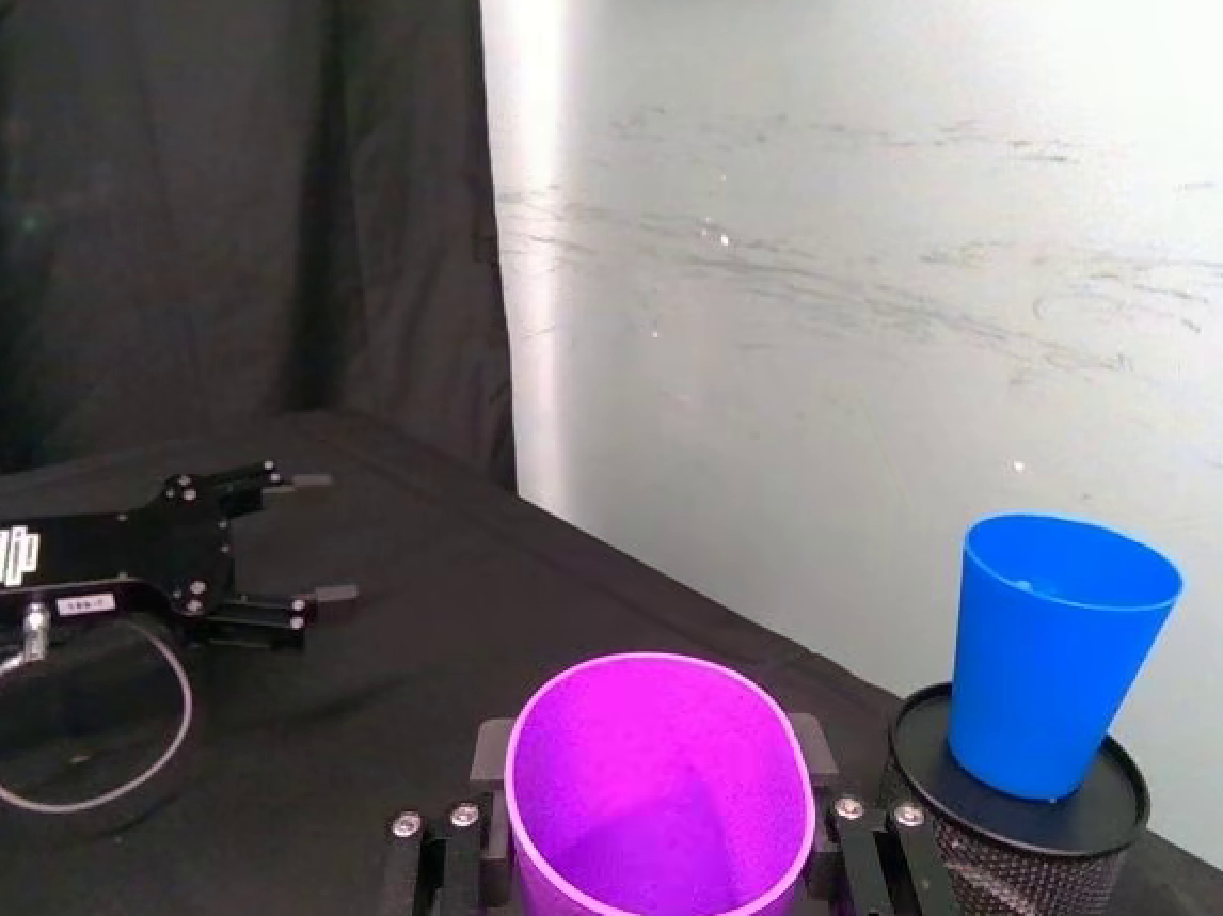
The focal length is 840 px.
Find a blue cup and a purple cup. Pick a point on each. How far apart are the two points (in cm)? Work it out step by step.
Blue cup: pixel (1066, 603), depth ≈ 24.2 cm
Purple cup: pixel (662, 806), depth ≈ 16.9 cm
Offset across the image ≈ 12.7 cm
Depth offset = 24.2 − 16.9 = 7.3 cm
Straight-line distance = √(offset across the image² + depth offset²) = √(12.7² + 7.3²) = 14.6 cm
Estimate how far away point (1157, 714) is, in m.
0.659
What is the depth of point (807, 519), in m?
0.857
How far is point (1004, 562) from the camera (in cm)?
29.8
